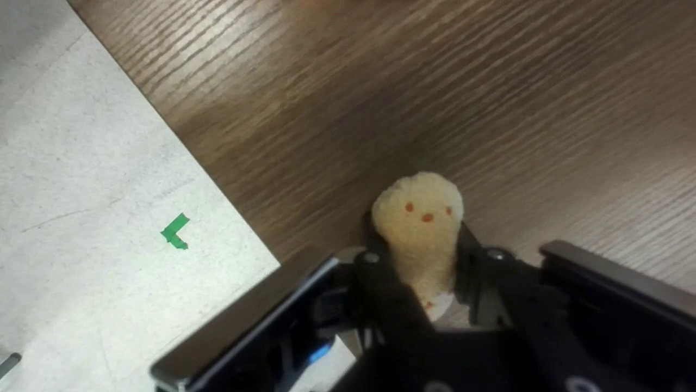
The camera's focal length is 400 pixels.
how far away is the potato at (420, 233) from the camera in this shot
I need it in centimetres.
15

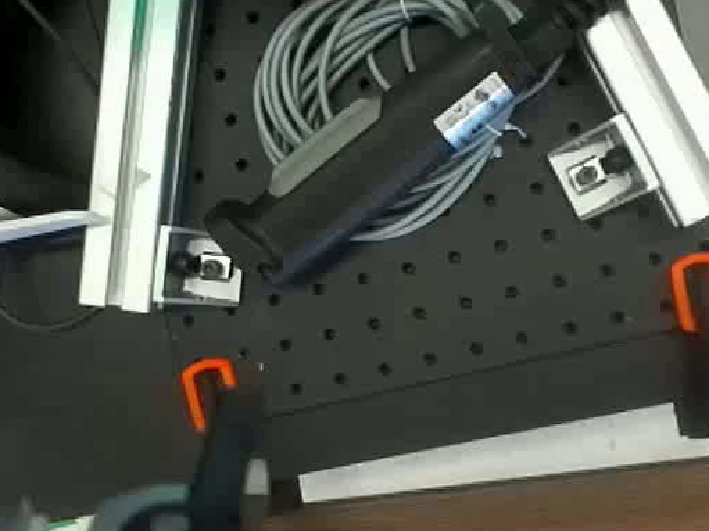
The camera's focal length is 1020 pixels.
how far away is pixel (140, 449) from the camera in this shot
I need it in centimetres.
58

